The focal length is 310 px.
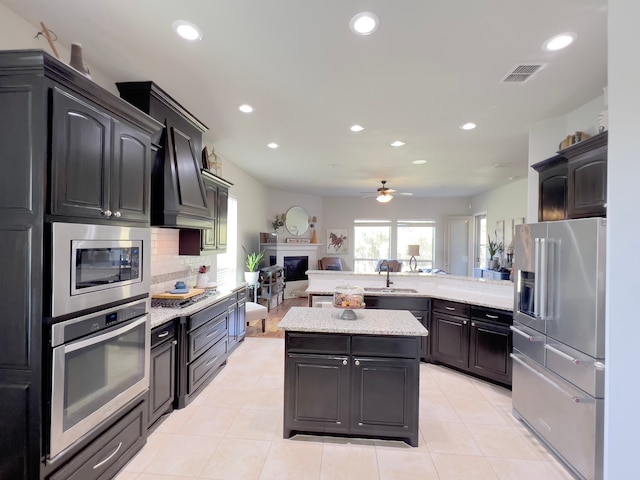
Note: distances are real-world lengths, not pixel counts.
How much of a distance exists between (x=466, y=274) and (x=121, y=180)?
9102 millimetres

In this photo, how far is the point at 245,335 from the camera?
493 centimetres

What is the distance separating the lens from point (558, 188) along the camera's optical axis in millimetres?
2889

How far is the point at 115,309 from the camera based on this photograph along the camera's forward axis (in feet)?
6.10

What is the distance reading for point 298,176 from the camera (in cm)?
633

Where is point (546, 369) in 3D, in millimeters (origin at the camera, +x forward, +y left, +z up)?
(2379, -1764, -1008)

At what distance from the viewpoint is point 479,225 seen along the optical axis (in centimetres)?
855

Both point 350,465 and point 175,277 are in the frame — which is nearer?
point 350,465

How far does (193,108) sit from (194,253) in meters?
1.59

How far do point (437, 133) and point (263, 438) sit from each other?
12.0 ft

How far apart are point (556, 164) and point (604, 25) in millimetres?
1346

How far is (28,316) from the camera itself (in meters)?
1.46

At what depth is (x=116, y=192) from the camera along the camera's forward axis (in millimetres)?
1896

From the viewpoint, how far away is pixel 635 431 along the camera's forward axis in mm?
1251

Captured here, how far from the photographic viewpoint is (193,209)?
310cm

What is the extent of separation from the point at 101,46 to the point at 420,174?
5.24 m

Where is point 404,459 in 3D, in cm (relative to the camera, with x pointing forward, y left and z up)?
(220, -61, -158)

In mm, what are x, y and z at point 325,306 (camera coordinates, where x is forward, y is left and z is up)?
(4062, -73, -884)

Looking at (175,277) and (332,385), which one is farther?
(175,277)

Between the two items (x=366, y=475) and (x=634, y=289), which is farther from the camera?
(x=366, y=475)

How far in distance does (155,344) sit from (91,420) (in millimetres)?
751

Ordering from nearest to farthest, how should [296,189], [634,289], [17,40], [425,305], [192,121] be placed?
1. [634,289]
2. [17,40]
3. [192,121]
4. [425,305]
5. [296,189]

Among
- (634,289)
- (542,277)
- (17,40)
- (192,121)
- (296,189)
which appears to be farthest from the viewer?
(296,189)
